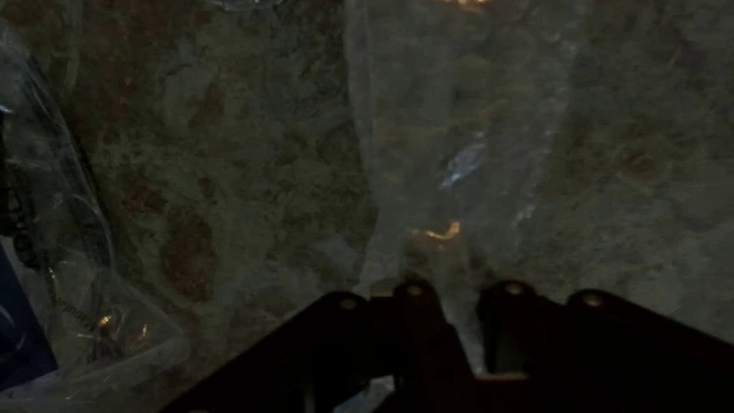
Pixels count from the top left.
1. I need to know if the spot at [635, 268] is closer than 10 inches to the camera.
yes
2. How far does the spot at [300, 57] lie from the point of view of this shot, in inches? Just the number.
7.5
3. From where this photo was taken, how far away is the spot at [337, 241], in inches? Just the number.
8.3
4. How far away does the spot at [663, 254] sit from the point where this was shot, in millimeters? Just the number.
200
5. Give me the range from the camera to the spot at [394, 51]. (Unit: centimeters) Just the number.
17.4
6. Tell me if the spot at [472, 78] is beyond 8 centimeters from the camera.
yes
